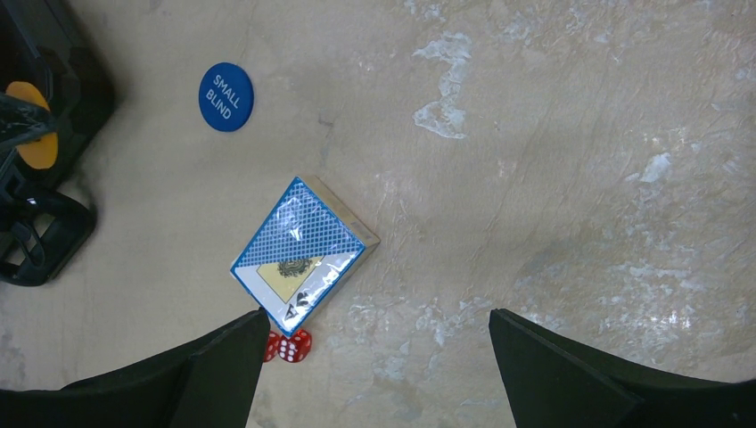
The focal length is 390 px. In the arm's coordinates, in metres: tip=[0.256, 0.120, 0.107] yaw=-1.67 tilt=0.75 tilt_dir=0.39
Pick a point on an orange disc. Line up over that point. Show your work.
Orange disc: pixel (37, 152)
Going straight down, the gripper lands at: (444, 264)
Error right in the image ≈ -0.209 m
Error up in the image ≈ 0.069 m
Image right, in the arm's axes = (cos(yaw), sin(yaw)) = (cos(-1.67), sin(-1.67)) = (-0.099, -0.995)
Image up, in the arm's axes = (-sin(yaw), cos(yaw)) = (0.995, -0.099)
Move = error right × image right + error up × image up = -0.209 × (-0.099, -0.995) + 0.069 × (0.995, -0.099) = (0.089, 0.201) m
Target = tip + move = (0.256, 0.120) + (0.089, 0.201) = (0.345, 0.321) m
Distance to move = √(0.089² + 0.201²) = 0.220 m
Lined up before the move (within 0.02 m)? 0.220 ≥ 0.02, so no
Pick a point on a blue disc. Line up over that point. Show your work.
Blue disc: pixel (226, 93)
Going straight down, the gripper lands at: (444, 264)
Error right in the image ≈ -0.158 m
Error up in the image ≈ 0.115 m
Image right, in the arm's axes = (cos(yaw), sin(yaw)) = (cos(-1.67), sin(-1.67)) = (-0.099, -0.995)
Image up, in the arm's axes = (-sin(yaw), cos(yaw)) = (0.995, -0.099)
Move = error right × image right + error up × image up = -0.158 × (-0.099, -0.995) + 0.115 × (0.995, -0.099) = (0.130, 0.146) m
Target = tip + move = (0.256, 0.120) + (0.130, 0.146) = (0.386, 0.266) m
Distance to move = √(0.130² + 0.146²) = 0.195 m
Lined up before the move (within 0.02 m)? 0.195 ≥ 0.02, so no
